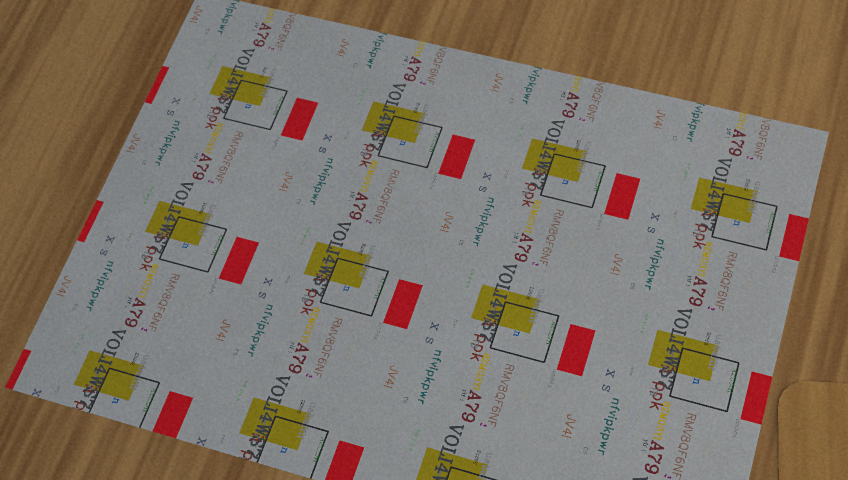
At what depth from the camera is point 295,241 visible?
597 millimetres

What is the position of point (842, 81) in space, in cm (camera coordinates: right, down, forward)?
(18.3, -6.9, 61.3)

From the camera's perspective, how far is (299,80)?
0.64 metres

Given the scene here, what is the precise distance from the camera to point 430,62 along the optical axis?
2.083 ft

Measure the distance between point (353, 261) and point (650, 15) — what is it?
18.0 cm

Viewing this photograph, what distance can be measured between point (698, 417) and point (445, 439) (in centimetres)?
9.9

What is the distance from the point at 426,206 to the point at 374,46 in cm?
8.8

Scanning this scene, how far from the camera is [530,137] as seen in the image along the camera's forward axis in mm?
612

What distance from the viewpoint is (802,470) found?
0.53m

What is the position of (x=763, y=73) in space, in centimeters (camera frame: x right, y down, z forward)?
(15.0, -7.4, 61.8)

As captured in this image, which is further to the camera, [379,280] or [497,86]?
[497,86]

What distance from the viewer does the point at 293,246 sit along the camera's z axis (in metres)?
0.60

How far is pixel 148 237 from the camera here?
0.60 metres

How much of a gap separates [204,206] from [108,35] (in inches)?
4.27

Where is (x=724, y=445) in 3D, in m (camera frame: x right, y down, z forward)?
(0.116, 0.079, 0.540)

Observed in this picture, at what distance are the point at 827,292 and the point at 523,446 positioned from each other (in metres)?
0.14

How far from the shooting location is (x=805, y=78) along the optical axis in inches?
24.23

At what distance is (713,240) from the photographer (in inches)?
22.90

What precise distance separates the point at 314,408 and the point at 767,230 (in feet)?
0.66

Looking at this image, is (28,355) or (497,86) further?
(497,86)
